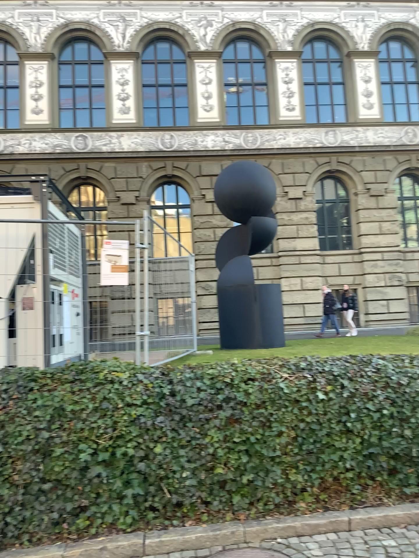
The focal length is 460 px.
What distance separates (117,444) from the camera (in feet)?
12.3

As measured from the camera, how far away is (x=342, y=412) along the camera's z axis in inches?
155

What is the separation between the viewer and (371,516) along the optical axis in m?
3.63

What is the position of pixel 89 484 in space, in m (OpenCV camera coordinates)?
(-0.95, 1.68, 3.69)

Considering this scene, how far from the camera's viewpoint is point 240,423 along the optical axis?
384cm

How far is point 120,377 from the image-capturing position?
398 cm

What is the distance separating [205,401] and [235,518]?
93 centimetres

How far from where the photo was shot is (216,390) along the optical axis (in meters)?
3.94

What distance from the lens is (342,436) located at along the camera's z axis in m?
3.90

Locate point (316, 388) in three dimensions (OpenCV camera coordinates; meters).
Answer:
(0.92, 0.99, 3.97)

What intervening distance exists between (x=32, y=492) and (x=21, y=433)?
462 millimetres

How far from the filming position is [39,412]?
12.4ft

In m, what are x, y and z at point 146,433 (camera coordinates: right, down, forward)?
(-0.51, 1.31, 3.77)

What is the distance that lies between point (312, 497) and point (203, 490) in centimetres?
91

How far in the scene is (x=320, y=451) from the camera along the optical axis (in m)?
3.87
